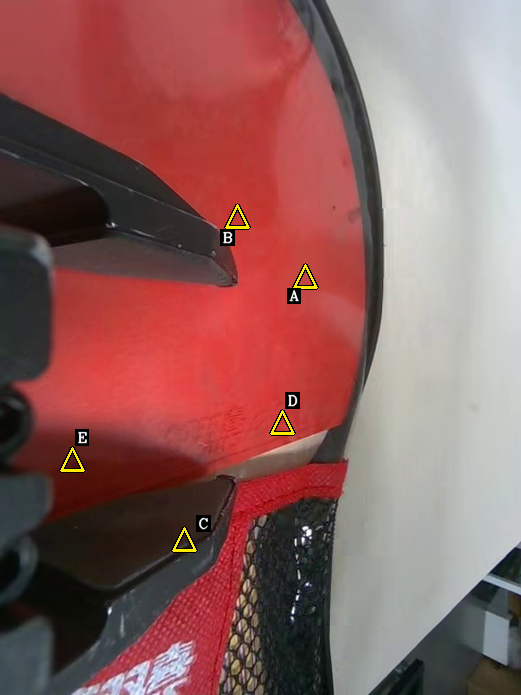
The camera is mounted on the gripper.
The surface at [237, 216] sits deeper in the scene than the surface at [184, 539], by 4.3 centimetres.
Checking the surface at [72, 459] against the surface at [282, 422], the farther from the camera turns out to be the surface at [282, 422].
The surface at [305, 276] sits 13.6 centimetres from the camera.
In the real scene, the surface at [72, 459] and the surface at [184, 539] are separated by 3.1 centimetres, point to point.
